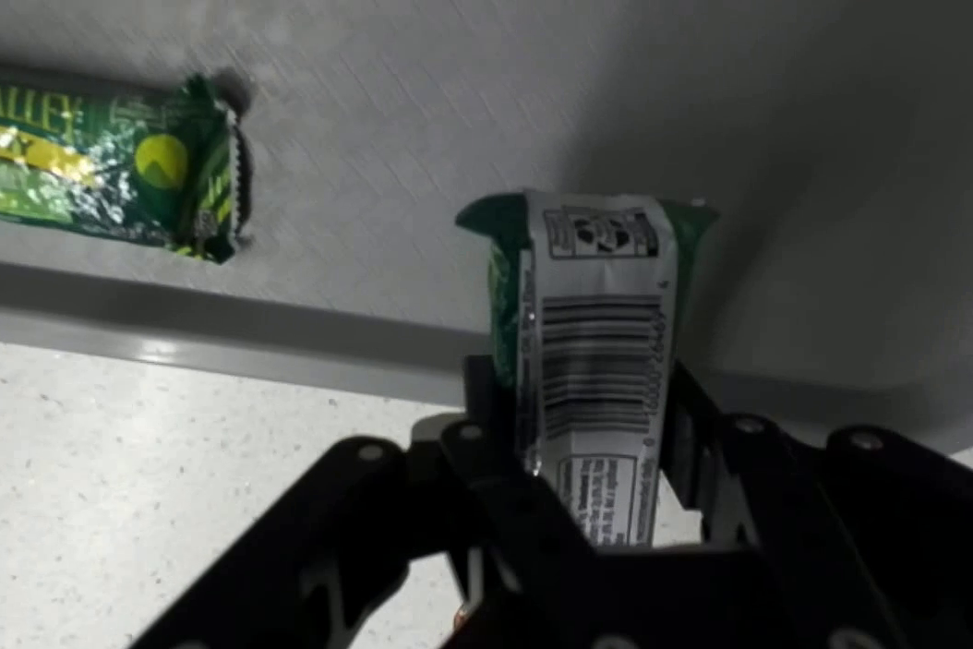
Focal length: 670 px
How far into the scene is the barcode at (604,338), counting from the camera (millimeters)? 140 millimeters
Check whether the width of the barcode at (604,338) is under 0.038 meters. Yes
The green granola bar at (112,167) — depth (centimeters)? 17.7 centimeters
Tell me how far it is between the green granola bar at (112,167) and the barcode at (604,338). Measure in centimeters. 13.4 centimeters
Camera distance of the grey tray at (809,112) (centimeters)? 19.4 centimeters
